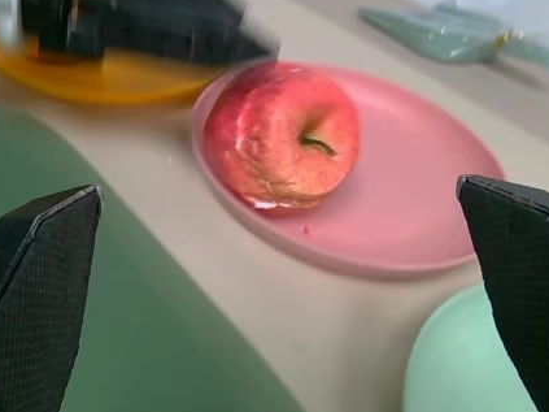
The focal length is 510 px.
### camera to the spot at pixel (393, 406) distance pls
Close to 21.8 centimeters.

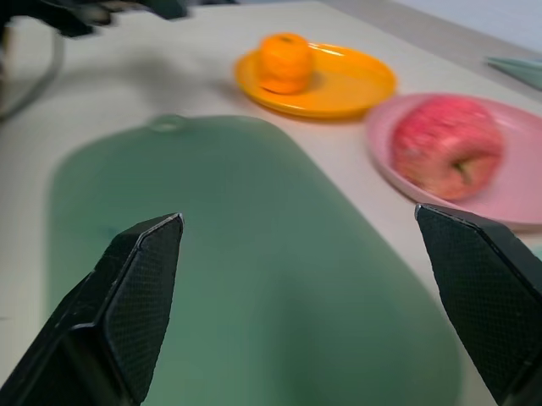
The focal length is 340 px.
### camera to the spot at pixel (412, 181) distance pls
Close to 25.9 centimeters.

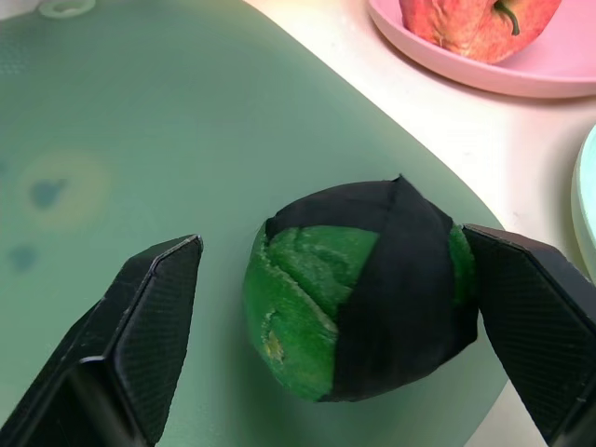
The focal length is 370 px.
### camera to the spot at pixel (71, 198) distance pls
Close to 16.6 centimeters.

